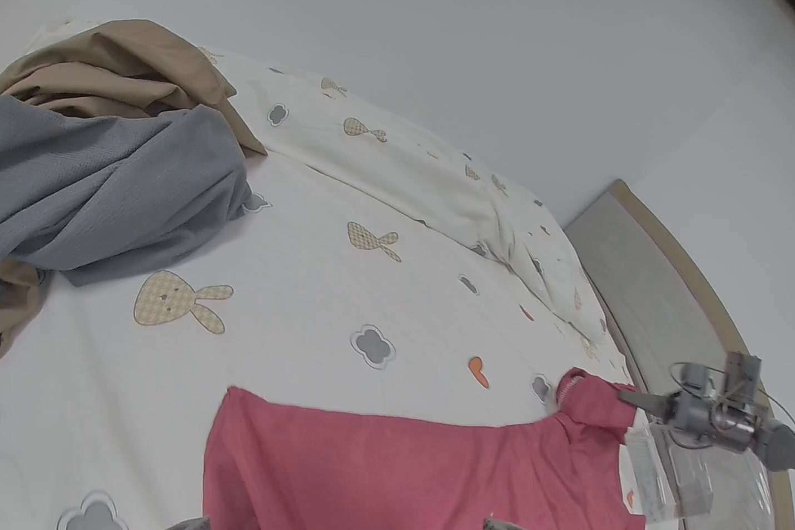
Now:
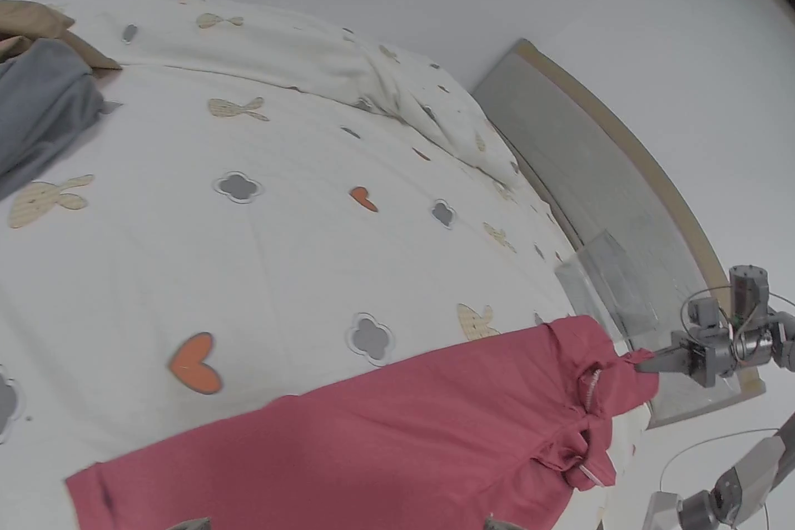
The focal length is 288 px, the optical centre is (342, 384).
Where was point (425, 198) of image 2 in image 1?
[527, 370]
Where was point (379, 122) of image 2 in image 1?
[491, 270]
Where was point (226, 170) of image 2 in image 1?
[363, 322]
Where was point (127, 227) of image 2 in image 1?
[263, 372]
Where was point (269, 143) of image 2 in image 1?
[402, 292]
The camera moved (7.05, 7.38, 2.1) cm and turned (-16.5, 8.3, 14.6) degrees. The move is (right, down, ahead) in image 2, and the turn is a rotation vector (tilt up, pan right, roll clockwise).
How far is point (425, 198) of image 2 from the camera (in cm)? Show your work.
Same point in image 1: (527, 370)
Lens distortion: too large to triangulate
Depth by eye ≈ 36.8 cm
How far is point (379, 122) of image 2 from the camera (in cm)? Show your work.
Same point in image 1: (491, 270)
Lens distortion: too large to triangulate
Depth by eye ≈ 41.2 cm
